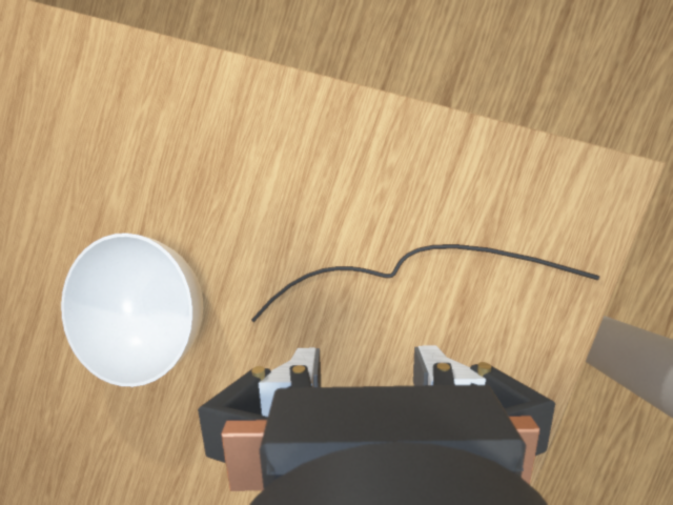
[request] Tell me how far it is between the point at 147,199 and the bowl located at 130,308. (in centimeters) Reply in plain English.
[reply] roughly 14 centimeters
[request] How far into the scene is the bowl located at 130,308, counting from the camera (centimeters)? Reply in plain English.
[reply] Looks like 45 centimeters.
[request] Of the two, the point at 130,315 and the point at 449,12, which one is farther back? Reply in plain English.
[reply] It's the point at 449,12.
